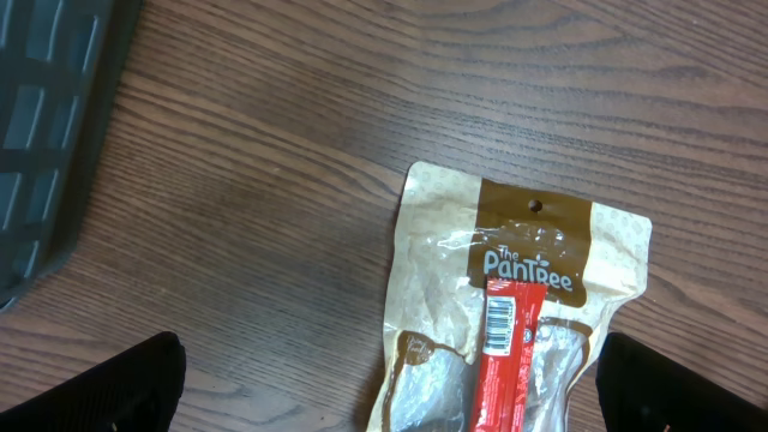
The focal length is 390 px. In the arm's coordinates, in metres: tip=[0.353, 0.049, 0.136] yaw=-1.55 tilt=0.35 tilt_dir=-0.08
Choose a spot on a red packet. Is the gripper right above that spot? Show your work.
Red packet: at (513, 298)
Spot straight below the gripper: (375, 246)
Offset right in the picture ≈ 0.076 m
Offset up in the picture ≈ -0.024 m
Picture right, in the arm's axes = (cos(yaw), sin(yaw)) = (cos(-1.55), sin(-1.55)) = (0.021, -1.000)
Picture up, in the arm's axes = (-sin(yaw), cos(yaw)) = (1.000, 0.021)
Move = offset right × picture right + offset up × picture up = 0.076 × (0.021, -1.000) + (-0.024) × (1.000, 0.021) = (-0.022, -0.077) m
Target = tip + move = (0.353, 0.049) + (-0.022, -0.077) = (0.331, -0.028) m
Distance to move = √((-0.022)² + (-0.077)²) = 0.080 m
Lined up (within 0.02 m)? 0.080 ≥ 0.02, so no
